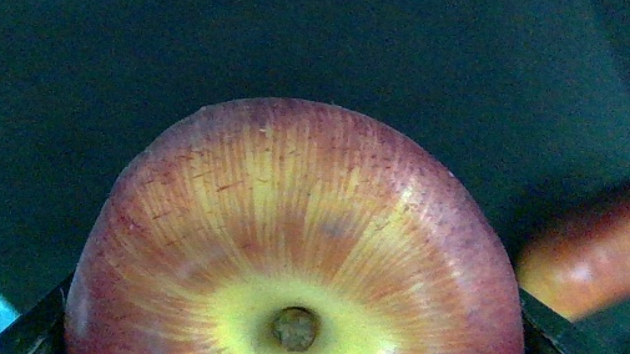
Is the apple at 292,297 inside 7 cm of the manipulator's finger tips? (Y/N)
Y

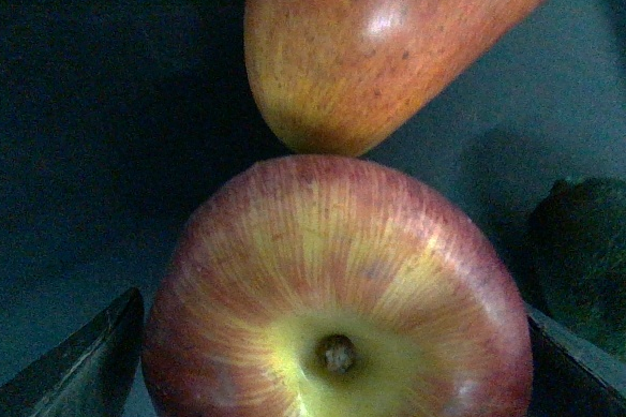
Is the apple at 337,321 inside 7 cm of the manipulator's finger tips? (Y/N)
Y

